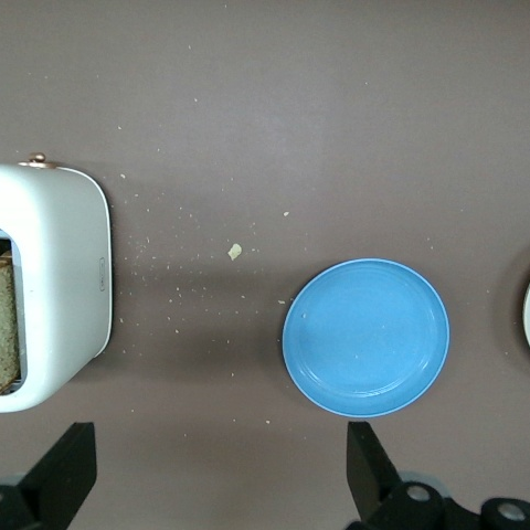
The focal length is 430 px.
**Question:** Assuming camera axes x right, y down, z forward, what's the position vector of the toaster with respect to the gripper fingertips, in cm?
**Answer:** (-16.7, -11.3, 19.1)

